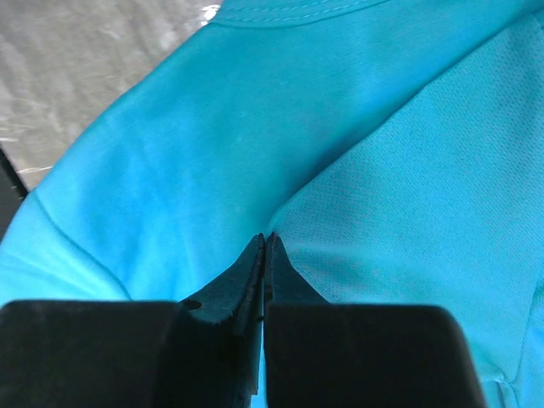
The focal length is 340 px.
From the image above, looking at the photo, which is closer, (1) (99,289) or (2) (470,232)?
(2) (470,232)

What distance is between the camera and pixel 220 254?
17.2 cm

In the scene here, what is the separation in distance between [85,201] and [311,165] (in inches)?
4.46

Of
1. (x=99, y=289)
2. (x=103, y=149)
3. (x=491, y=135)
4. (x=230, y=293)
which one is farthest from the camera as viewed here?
(x=99, y=289)

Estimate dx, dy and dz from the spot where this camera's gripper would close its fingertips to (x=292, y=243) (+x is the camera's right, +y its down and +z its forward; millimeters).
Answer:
(12, 1, 8)

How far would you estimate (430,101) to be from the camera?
129 mm

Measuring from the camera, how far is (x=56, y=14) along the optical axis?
0.445 feet

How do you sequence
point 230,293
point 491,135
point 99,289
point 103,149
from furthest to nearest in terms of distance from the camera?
point 99,289, point 103,149, point 491,135, point 230,293

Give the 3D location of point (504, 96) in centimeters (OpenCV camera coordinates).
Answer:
(8.4, -3.9, 12.3)

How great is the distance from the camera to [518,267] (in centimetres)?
14.8

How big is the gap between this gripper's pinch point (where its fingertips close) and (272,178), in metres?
0.030

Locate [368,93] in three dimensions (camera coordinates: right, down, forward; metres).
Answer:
(0.036, -0.043, 0.133)

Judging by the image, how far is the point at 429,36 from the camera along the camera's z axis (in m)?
0.122

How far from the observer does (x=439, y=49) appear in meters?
0.124

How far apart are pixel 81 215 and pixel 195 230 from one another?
58mm

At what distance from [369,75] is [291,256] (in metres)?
0.086

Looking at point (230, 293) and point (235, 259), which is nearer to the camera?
point (230, 293)

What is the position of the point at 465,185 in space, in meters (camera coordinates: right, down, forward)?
(0.078, -0.007, 0.138)

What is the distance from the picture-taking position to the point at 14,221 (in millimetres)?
175

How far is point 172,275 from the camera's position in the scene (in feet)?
0.602

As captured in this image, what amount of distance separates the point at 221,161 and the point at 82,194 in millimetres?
73

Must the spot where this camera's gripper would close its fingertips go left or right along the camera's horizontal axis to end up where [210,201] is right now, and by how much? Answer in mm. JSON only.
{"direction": "left", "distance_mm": 28}

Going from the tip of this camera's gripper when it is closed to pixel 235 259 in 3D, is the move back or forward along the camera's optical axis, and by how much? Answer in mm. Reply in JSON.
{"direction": "forward", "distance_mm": 22}

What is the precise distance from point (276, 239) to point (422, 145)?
7.1cm

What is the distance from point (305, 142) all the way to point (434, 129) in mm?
52

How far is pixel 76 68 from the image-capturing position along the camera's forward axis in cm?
14.4

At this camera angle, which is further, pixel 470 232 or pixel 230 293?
pixel 470 232
